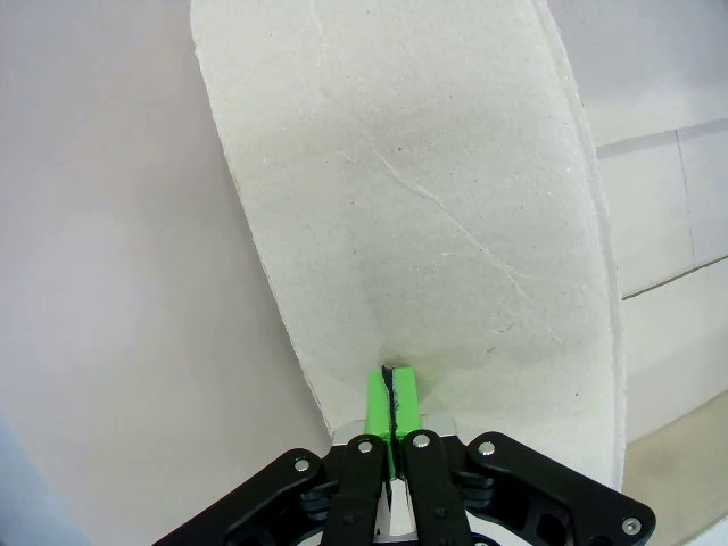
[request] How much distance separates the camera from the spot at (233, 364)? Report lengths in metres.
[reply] Around 0.245 m
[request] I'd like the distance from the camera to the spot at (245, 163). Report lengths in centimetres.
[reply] Around 13.6 cm
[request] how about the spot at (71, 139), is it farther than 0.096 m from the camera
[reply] Yes
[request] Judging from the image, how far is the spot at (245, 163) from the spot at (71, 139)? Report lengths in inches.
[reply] Around 6.9 in
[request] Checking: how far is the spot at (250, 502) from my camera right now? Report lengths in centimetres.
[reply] Around 8.1 cm
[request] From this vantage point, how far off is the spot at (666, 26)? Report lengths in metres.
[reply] Around 0.176 m
